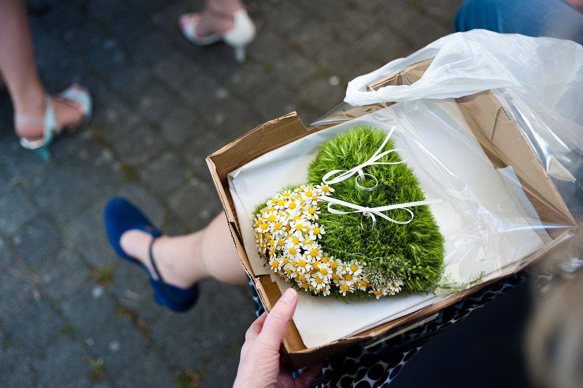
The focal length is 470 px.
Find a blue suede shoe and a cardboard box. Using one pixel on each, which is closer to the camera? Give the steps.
Blue suede shoe: pixel (139, 221), depth ≈ 88.7 cm
Cardboard box: pixel (492, 144), depth ≈ 51.7 cm
Comparison: 51.7 < 88.7
Answer: cardboard box
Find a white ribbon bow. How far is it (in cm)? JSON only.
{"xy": [375, 209], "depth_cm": 48.3}
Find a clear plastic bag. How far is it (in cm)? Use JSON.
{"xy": [446, 168], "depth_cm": 52.0}
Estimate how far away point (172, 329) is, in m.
0.860
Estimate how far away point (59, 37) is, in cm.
107.5
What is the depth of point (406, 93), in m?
0.513
